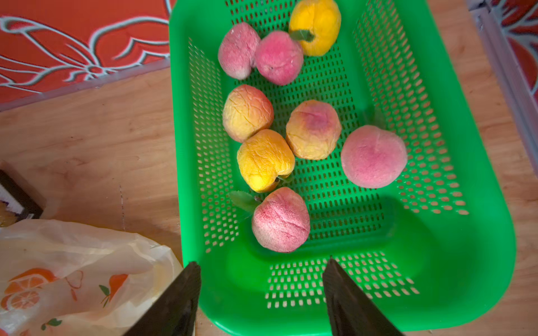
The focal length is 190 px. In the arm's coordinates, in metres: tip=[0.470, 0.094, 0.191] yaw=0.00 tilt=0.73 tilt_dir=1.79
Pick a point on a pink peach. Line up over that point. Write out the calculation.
Pink peach: pixel (281, 219)
Spot straight below the gripper: (283, 242)
Error right in the picture ≈ -0.001 m
Error up in the picture ≈ 0.022 m
Picture right, in the arm's axes = (cos(yaw), sin(yaw)) = (cos(0.00), sin(0.00)) = (1.000, 0.000)
Picture up, in the arm's axes = (-sin(yaw), cos(yaw)) = (0.000, 1.000)
Move = error right × picture right + error up × picture up = -0.001 × (1.000, 0.000) + 0.022 × (0.000, 1.000) = (-0.001, 0.022) m
New position = tip + move = (0.470, 0.094) + (-0.001, 0.022) = (0.469, 0.116) m
Length of the move = √((-0.001)² + 0.022²) = 0.022 m
Lined up already (within 0.02 m)? 0.022 ≥ 0.02, so no
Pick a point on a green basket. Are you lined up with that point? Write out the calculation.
Green basket: pixel (480, 232)
Spot straight below the gripper: (283, 242)
Error right in the picture ≈ 0.158 m
Error up in the picture ≈ 0.015 m
Picture right, in the arm's axes = (cos(yaw), sin(yaw)) = (cos(0.00), sin(0.00)) = (1.000, 0.000)
Picture up, in the arm's axes = (-sin(yaw), cos(yaw)) = (0.000, 1.000)
Move = error right × picture right + error up × picture up = 0.158 × (1.000, 0.000) + 0.015 × (0.000, 1.000) = (0.158, 0.015) m
New position = tip + move = (0.470, 0.094) + (0.158, 0.015) = (0.628, 0.109) m
Length of the move = √(0.158² + 0.015²) = 0.159 m
Lined up (within 0.02 m)? 0.159 ≥ 0.02, so no
